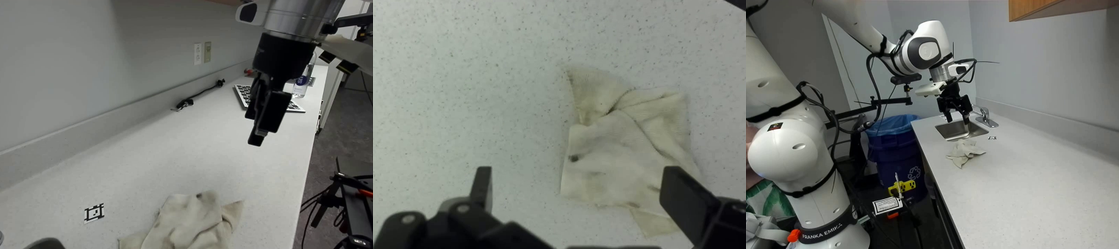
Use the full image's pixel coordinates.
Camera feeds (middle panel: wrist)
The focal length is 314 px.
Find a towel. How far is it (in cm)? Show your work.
Pixel: (611, 153)
Edge pixels: (567, 148), (692, 153)
Size in pixels = sqrt((692 - 567)^2 + (153 - 148)^2) = 125 px
Physical size: about 14.3 cm
Depth = focal length * physical size / size in pixels = 314 * 14.3 / 125 = 35.9 cm
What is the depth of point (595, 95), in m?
0.33
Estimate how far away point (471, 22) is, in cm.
31.9
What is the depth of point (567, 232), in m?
0.45
